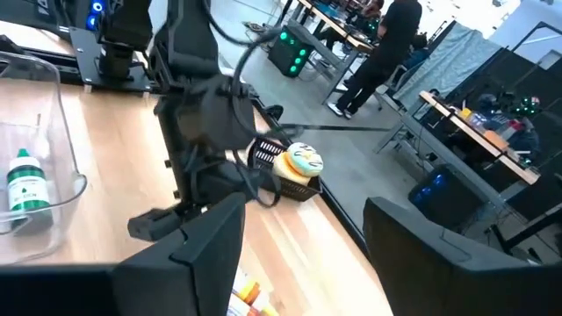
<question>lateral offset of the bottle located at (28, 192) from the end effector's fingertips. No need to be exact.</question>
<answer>left: 12 in</answer>
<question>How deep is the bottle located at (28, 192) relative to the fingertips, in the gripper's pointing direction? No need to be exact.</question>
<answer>8 in</answer>
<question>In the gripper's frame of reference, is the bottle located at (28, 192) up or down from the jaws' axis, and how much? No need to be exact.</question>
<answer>down: 4 in</answer>
